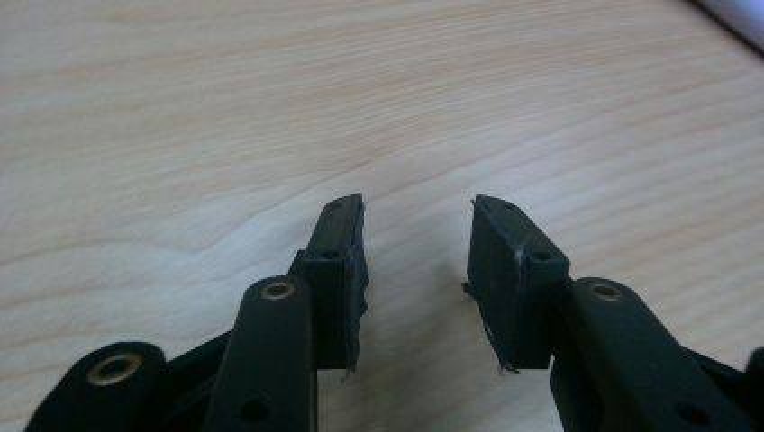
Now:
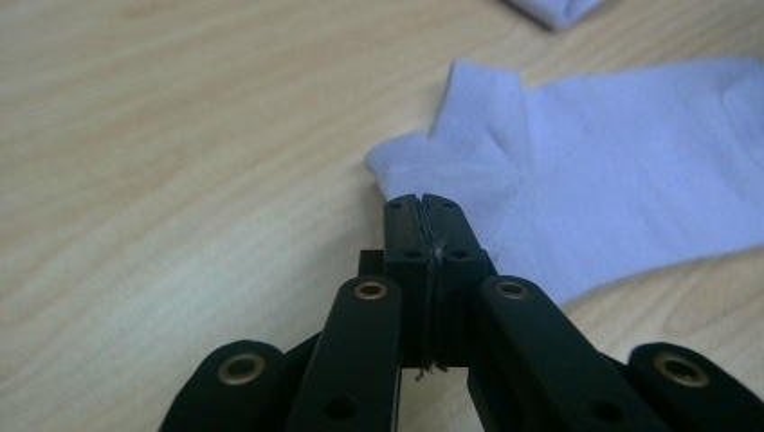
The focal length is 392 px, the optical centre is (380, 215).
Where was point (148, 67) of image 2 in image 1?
[350, 38]
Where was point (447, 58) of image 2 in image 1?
[673, 87]
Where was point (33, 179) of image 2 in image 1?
[231, 131]
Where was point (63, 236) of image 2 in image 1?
[259, 198]
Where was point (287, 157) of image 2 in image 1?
[498, 161]
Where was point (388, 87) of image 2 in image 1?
[607, 106]
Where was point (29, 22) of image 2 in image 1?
out of view
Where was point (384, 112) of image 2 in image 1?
[604, 133]
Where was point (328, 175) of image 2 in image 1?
[544, 190]
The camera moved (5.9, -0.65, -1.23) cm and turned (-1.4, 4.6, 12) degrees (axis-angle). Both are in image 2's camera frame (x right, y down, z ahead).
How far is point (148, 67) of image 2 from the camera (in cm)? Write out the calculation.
In image 1: (350, 38)
Lens distortion: small
Without the rotation = (350, 38) rotated by (1.4, -4.6, -12) degrees = (280, 38)
Parallax in x = 280 − 148 = 132 px
Pixels from centre = 280 − 380 = -100 px
Depth = (focal length × move right − pixels from centre × move ahead) / parallax = (392 × 5.9 − (-100) × (-1.23)) / 132 = (2312.8 − 123) / 132 = 2189.8 / 132 = 16.6 cm
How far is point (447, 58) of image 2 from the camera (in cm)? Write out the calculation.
In image 1: (673, 87)
Lens distortion: small
Without the rotation = (673, 87) rotated by (1.4, -4.6, -12) degrees = (598, 31)
Parallax in x = 598 − 447 = 151 px
Pixels from centre = 598 − 380 = 218 px
Depth = (focal length × move right − pixels from centre × move ahead) / parallax = (392 × 5.9 − 218 × (-1.23)) / 151 = (2312.8 − (-268.14)) / 151 = 2580.94 / 151 = 17.1 cm
